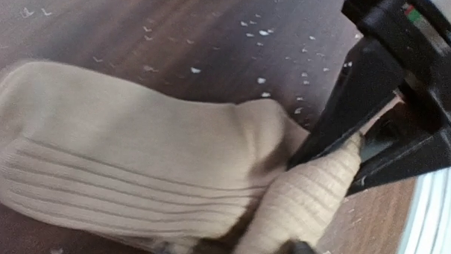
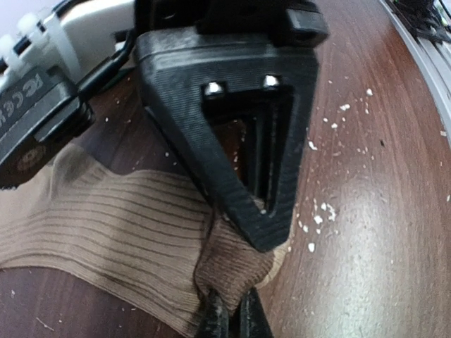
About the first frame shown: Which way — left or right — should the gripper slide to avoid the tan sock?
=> right
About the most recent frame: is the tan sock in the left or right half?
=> left
